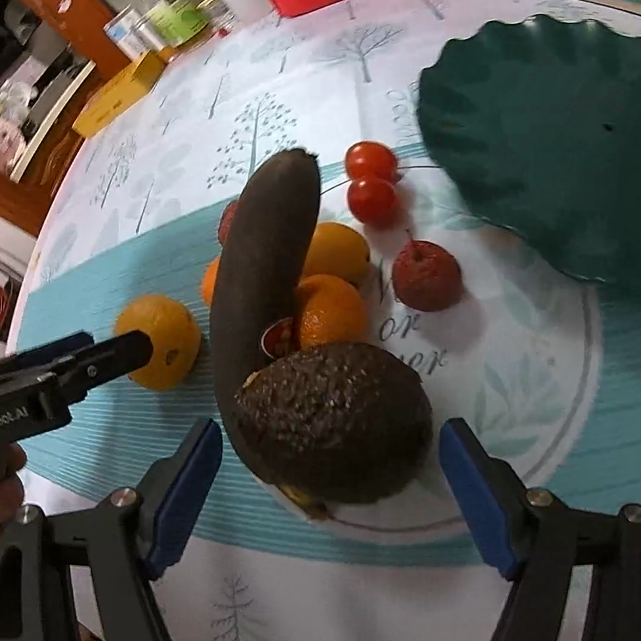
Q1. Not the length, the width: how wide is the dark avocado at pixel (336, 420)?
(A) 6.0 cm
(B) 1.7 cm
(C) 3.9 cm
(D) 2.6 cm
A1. (A) 6.0 cm

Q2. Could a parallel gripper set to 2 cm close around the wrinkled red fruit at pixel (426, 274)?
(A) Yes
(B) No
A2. (B) No

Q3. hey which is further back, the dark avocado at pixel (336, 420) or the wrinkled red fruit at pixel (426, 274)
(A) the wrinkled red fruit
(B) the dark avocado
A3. (A) the wrinkled red fruit

